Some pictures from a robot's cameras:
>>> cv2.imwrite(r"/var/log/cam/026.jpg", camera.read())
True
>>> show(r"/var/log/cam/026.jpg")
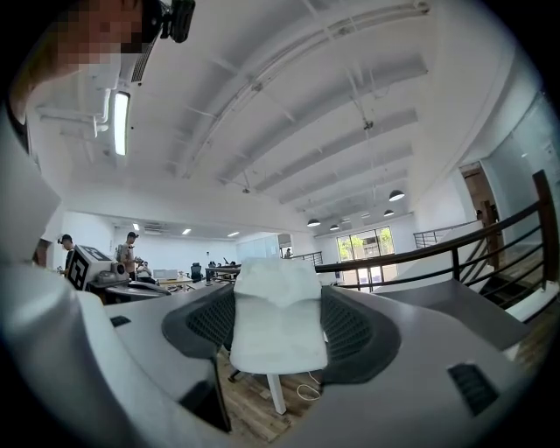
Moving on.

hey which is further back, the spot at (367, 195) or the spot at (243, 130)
spot at (367, 195)

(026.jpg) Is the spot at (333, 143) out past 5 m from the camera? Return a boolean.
false

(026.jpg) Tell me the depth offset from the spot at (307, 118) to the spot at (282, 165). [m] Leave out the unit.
1.79

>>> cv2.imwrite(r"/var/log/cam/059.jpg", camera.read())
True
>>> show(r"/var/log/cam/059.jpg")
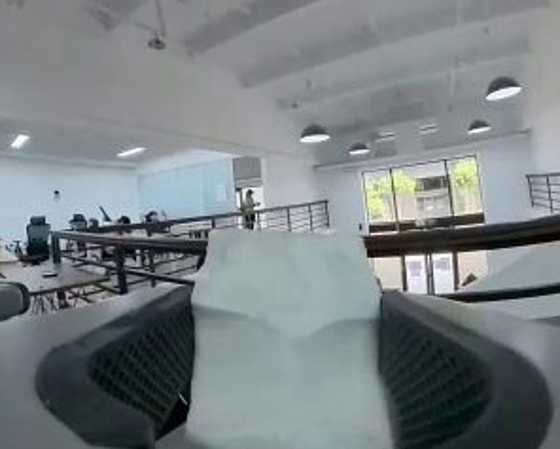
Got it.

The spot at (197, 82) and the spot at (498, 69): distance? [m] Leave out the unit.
6.18

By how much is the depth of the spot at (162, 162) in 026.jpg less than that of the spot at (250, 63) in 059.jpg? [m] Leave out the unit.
2.31

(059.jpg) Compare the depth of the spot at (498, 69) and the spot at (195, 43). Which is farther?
spot at (498, 69)

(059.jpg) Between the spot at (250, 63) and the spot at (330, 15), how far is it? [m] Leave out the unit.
1.89

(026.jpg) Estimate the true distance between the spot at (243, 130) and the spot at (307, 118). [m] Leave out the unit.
1.37

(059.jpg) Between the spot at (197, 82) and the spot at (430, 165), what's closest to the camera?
spot at (197, 82)

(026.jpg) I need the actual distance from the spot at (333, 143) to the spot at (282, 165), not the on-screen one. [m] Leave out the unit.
1.64

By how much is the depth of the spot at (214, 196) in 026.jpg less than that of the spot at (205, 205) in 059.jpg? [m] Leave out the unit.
2.70

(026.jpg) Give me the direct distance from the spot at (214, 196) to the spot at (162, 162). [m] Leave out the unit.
1.78

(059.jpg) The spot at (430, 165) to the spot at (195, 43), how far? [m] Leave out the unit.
6.29

